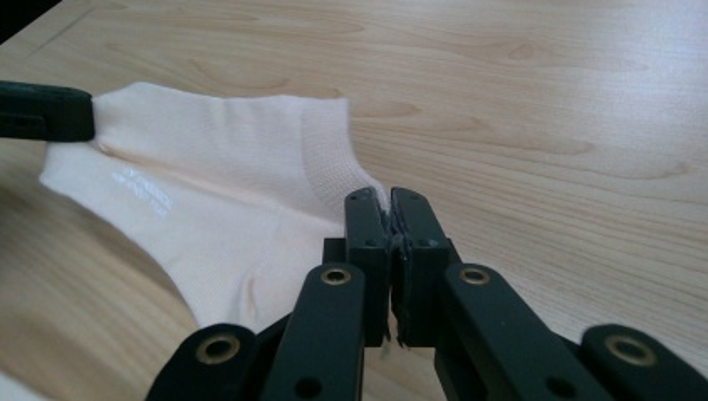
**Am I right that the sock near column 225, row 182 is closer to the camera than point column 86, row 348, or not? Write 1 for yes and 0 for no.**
1

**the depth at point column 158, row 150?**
158 mm.

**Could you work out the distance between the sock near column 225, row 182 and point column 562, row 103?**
160 mm.

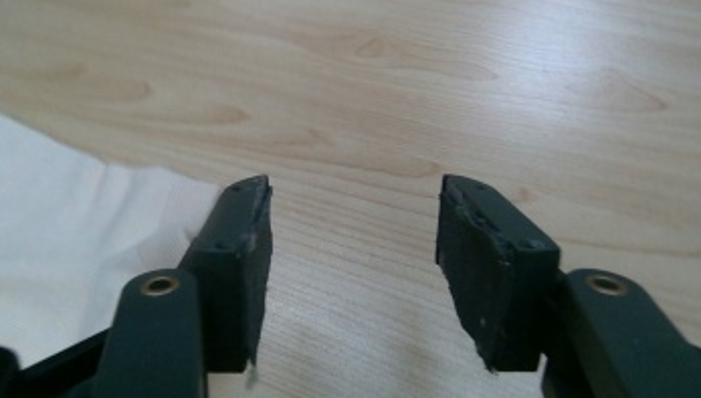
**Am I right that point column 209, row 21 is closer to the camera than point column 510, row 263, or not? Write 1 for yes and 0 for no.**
0

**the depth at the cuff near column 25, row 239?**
155 mm.

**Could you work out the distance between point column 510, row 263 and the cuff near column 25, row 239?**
168 mm.

